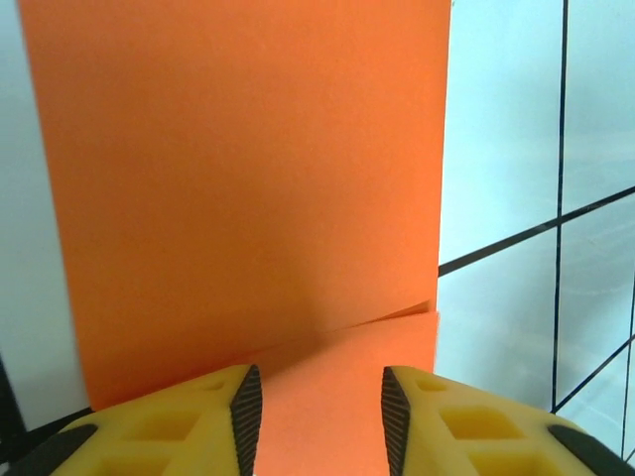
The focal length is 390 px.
closer to viewer point (378, 379) vs point (150, 411):
point (150, 411)
front-most of point (41, 218), point (300, 208):
point (41, 218)
deeper object, point (626, 148) vs point (443, 195):
point (626, 148)
